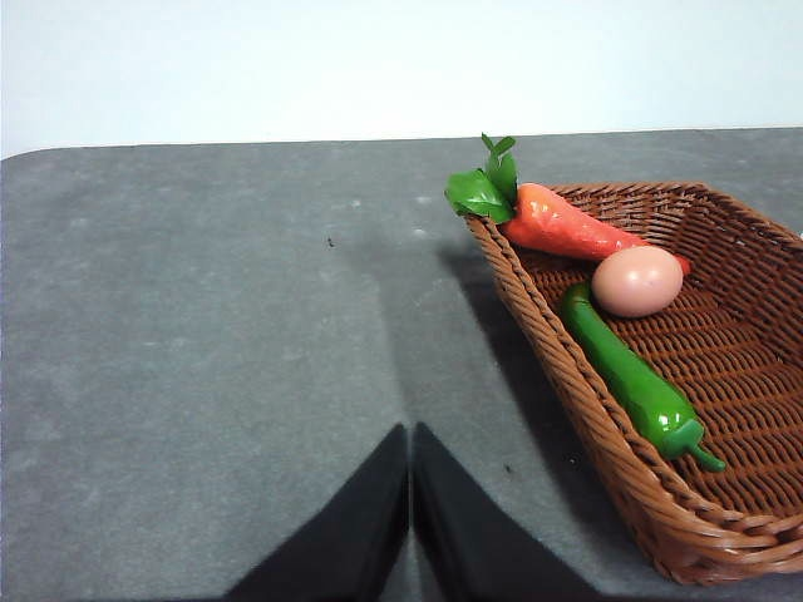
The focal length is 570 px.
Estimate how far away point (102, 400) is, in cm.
31.1
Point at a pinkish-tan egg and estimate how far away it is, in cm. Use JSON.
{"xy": [636, 281], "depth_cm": 34.6}
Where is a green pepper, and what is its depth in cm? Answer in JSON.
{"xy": [661, 414], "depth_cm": 25.2}
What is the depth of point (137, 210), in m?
0.53
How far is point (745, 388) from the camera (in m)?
0.31
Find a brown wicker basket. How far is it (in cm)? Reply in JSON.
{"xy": [725, 341], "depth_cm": 35.0}
